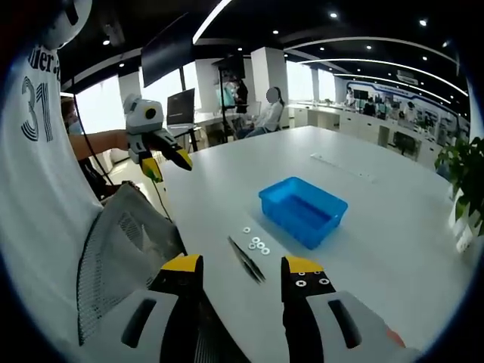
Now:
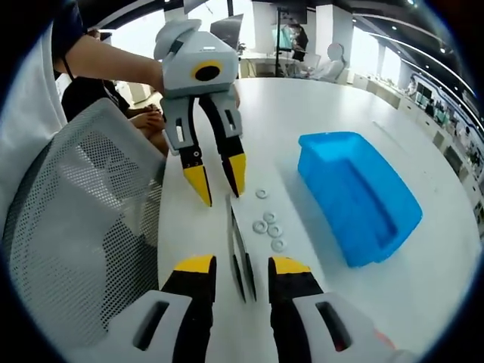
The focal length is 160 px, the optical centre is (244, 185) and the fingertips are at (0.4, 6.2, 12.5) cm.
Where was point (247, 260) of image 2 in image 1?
[252, 263]
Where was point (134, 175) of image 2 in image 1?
[157, 239]
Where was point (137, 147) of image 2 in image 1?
[154, 218]
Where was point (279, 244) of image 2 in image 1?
[265, 251]
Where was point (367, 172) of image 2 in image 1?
[307, 198]
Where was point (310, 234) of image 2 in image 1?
[282, 243]
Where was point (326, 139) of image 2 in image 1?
[275, 188]
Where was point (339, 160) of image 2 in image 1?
[286, 198]
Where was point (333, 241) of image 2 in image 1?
[295, 241]
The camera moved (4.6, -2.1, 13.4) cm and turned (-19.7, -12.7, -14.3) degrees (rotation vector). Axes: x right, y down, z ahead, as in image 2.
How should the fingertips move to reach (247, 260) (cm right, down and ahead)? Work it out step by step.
In image 1: (252, 263)
Lens distortion: too large to triangulate
Estimated depth: about 13.9 cm
Right of the camera: about 0.3 cm
Down from the camera: about 7.1 cm
Offset = (right, down, depth) - fingertips = (0.3, 7.1, 13.9) - (0.4, 6.2, 12.5) = (-0.1, 0.9, 1.4) cm
Would the fingertips close on that exact spot? maybe
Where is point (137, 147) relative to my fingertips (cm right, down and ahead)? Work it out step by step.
In image 1: (154, 218)
Lens distortion: too large to triangulate
Estimated depth: about 19.9 cm
Right of the camera: about -16.2 cm
Down from the camera: about -5.8 cm
Offset = (right, down, depth) - fingertips = (-16.2, -5.8, 19.9) - (0.4, 6.2, 12.5) = (-16.6, -12.0, 7.4) cm
Would the fingertips close on that exact spot? no
